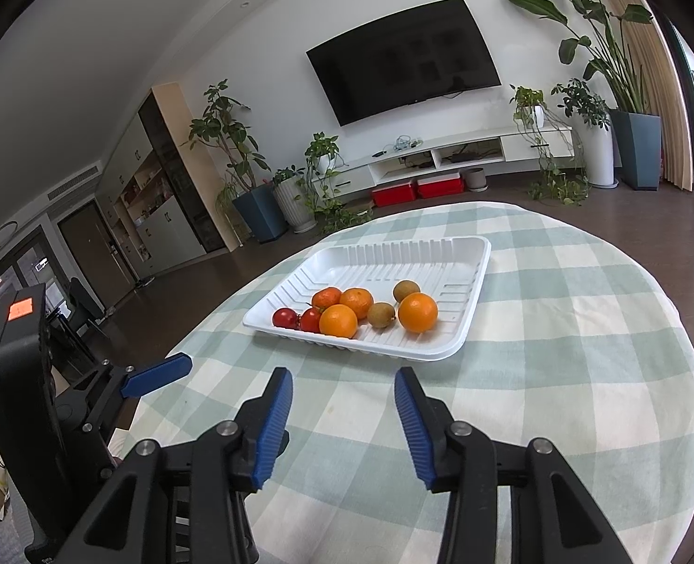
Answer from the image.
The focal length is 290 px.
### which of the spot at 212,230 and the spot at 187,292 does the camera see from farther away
The spot at 212,230.

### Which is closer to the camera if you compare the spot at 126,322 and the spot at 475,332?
The spot at 475,332.

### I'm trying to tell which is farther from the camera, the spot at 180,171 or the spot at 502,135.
The spot at 180,171.

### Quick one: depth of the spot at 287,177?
About 2.34 meters.

